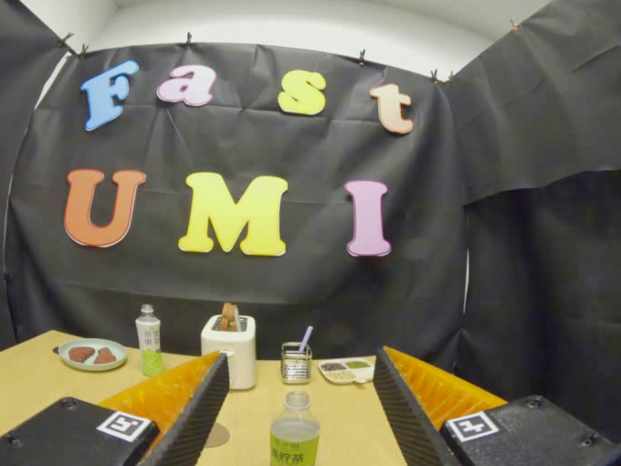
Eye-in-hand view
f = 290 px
Question: Give the pixel coordinates of the small divided dish. Return JSON.
Answer: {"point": [345, 370]}

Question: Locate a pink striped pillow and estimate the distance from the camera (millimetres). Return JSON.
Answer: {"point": null, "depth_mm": null}

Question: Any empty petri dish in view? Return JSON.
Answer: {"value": false}

